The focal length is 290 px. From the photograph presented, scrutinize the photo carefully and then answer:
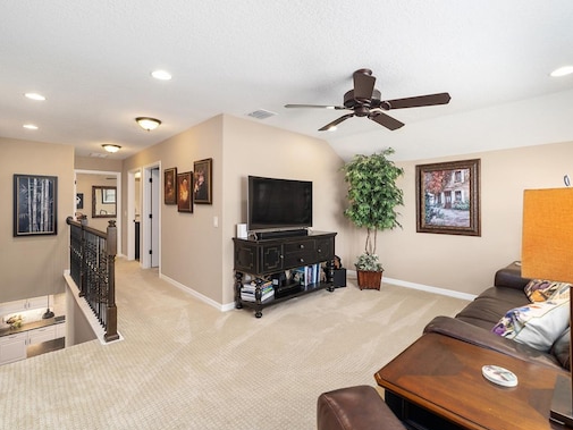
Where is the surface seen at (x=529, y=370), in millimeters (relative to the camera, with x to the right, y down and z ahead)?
(992, 631, 1215)

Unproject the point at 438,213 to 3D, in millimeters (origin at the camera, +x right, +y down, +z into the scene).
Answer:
(2299, -26, 4426)

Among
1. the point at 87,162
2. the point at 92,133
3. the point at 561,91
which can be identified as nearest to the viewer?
the point at 561,91

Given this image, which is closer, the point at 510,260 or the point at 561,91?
the point at 561,91

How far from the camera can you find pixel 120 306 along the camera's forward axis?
3.81m

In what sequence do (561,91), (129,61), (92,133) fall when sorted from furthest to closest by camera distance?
(92,133), (561,91), (129,61)

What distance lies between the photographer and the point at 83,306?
3.77 meters

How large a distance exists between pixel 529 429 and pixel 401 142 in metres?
4.00

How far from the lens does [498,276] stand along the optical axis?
3.05 metres

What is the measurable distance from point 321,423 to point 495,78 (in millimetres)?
3060

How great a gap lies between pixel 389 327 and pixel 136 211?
22.8 feet

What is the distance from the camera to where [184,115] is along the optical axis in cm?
371

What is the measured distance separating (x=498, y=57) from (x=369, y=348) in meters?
2.64

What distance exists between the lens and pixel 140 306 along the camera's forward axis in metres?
3.81

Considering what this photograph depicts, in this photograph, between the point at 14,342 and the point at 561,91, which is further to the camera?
the point at 14,342

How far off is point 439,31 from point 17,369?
155 inches

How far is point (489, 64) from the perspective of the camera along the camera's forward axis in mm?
2332

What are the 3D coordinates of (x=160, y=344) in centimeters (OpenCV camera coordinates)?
(-117, 120, 281)

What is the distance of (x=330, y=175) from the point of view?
5.18 meters

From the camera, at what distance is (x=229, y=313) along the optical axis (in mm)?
3603

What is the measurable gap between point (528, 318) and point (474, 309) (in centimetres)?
85

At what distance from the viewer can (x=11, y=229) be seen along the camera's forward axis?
16.4ft

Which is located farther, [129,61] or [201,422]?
[129,61]
